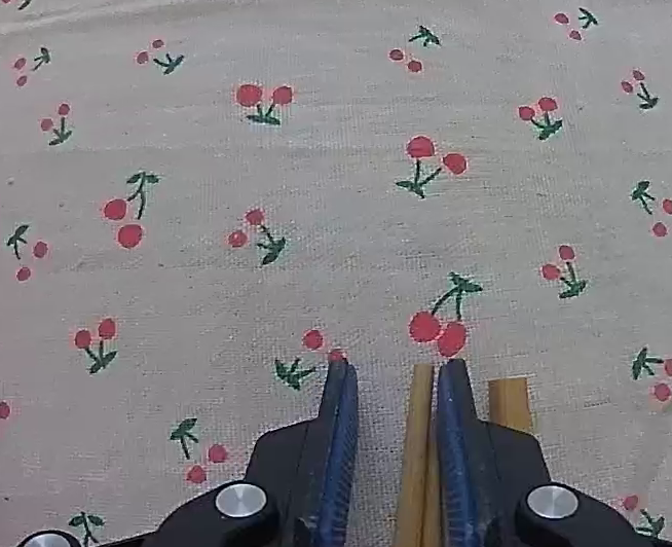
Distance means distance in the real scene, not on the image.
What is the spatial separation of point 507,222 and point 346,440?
0.06 m

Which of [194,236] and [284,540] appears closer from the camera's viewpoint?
[284,540]

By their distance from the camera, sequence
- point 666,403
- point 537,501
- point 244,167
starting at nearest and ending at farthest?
point 537,501 < point 666,403 < point 244,167

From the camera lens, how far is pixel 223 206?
0.14 metres

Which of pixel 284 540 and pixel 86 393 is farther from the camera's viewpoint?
pixel 86 393

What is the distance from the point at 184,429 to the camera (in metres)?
0.13

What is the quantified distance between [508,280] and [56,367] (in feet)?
0.33

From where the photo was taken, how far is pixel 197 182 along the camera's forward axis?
14.2 cm

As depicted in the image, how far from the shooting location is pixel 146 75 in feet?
0.50

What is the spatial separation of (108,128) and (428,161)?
7.9 centimetres

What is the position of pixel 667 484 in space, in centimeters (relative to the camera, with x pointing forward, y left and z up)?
(11.7, -6.9, -4.7)

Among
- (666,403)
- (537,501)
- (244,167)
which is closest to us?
(537,501)

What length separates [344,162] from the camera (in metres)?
0.14

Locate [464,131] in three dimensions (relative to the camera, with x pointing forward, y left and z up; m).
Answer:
(0.142, -0.030, 0.033)

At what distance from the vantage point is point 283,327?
0.432ft

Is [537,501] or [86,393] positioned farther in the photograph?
[86,393]

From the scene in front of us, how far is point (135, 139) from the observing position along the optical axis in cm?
14.6

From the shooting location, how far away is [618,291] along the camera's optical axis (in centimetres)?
13.0

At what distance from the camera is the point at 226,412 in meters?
0.13

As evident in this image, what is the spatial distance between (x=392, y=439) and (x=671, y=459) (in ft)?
0.20

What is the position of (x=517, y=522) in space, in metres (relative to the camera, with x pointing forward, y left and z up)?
(0.075, -0.023, -0.032)

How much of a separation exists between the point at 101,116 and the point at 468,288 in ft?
0.32

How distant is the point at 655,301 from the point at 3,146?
0.17 m
